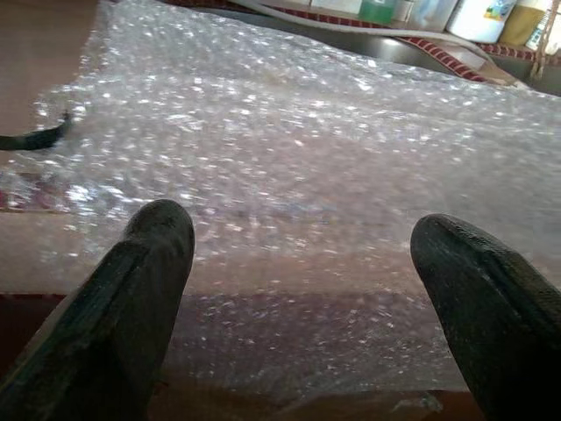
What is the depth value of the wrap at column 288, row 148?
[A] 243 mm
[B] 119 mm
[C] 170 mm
C
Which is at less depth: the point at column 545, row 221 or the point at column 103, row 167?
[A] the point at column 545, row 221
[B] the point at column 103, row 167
B
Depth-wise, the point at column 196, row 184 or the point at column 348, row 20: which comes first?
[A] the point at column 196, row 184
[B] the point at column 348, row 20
A
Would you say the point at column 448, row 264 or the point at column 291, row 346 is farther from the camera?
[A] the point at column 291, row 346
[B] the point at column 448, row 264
A
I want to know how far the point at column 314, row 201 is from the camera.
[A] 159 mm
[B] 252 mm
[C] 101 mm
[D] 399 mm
A
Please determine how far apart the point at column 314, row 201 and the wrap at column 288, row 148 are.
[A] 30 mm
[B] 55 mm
A
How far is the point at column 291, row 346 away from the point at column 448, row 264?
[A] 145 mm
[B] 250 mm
A
